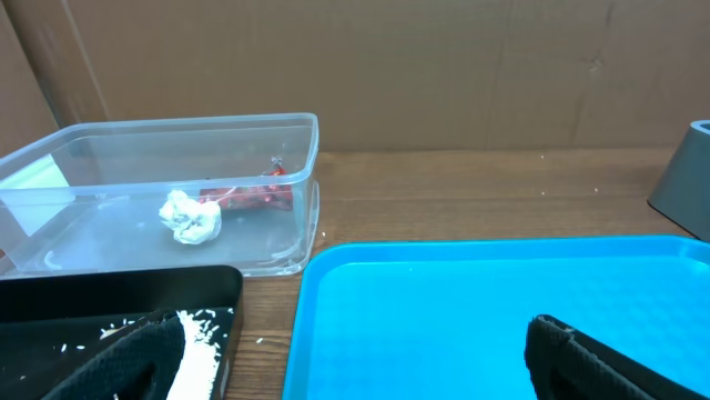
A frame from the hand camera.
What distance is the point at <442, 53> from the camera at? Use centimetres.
52.6 centimeters
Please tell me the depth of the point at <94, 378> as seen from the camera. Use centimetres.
6.4 centimeters
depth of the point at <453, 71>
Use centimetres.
53.9 centimeters
